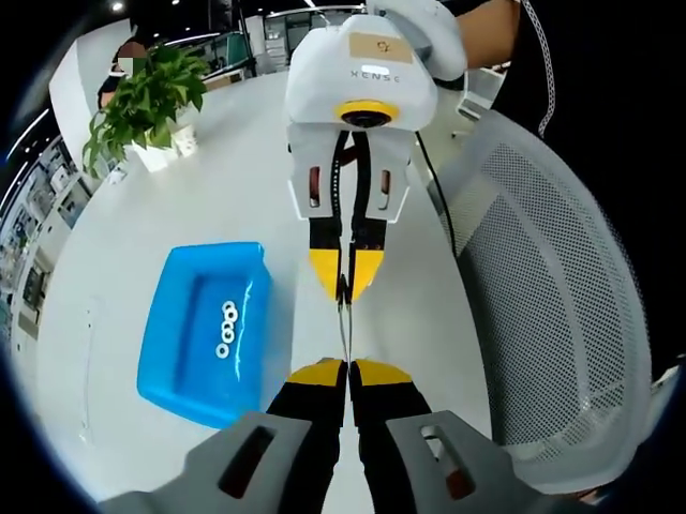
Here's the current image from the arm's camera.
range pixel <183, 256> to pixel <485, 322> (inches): 14.1
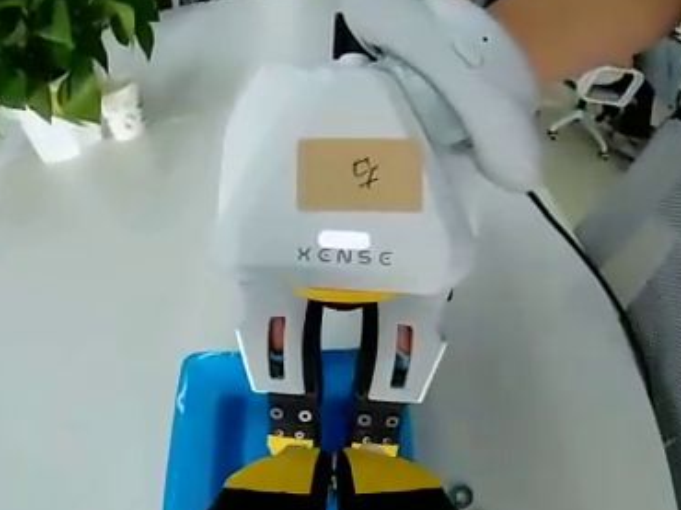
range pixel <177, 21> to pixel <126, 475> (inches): 51.2
